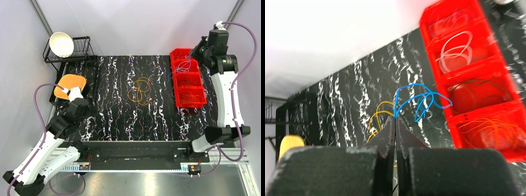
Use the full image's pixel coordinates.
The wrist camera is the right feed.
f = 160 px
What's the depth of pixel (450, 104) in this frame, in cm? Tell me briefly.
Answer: Pixel (450, 104) is at a depth of 46.7 cm.
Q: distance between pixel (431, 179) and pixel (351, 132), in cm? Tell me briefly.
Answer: In the real scene, pixel (431, 179) and pixel (351, 132) are separated by 66.4 cm, point to point.
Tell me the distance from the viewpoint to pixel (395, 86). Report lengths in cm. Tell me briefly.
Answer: Pixel (395, 86) has a depth from the camera of 60.0 cm.
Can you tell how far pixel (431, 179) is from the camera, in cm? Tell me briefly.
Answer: The estimated depth of pixel (431, 179) from the camera is 3.5 cm.
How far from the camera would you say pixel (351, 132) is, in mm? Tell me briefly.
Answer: Pixel (351, 132) appears at a camera distance of 658 mm.
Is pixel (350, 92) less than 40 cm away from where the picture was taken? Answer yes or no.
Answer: No.
